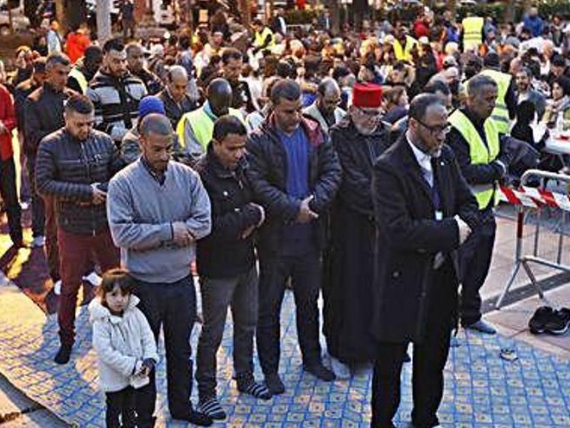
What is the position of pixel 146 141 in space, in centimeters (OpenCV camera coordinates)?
(-78, -41, 445)

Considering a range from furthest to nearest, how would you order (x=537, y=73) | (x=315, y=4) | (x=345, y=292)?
(x=315, y=4)
(x=537, y=73)
(x=345, y=292)

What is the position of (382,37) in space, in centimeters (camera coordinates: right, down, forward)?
(228, -413, 1869)

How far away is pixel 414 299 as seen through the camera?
4.40 metres

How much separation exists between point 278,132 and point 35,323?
9.46ft

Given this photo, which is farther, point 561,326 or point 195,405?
point 561,326

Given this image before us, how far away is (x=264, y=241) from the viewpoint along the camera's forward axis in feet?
17.2

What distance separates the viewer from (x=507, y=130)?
25.5 feet

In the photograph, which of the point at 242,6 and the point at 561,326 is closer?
the point at 561,326

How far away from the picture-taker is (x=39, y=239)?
855 centimetres

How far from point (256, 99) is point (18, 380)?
18.1 ft

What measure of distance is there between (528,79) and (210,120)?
607 centimetres

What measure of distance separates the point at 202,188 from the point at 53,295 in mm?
3206

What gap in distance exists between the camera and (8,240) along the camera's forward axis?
343 inches

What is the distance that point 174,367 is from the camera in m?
4.83

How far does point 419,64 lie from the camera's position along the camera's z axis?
37.4ft

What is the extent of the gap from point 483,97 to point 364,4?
26166 mm

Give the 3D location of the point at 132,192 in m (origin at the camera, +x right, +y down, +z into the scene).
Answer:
(-0.86, -0.12, 4.46)

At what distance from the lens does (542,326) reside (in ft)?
20.7

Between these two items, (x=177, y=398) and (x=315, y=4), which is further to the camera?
(x=315, y=4)

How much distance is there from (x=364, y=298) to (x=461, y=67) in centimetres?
838

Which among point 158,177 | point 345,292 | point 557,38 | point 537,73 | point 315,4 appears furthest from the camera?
point 315,4

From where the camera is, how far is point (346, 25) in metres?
29.7
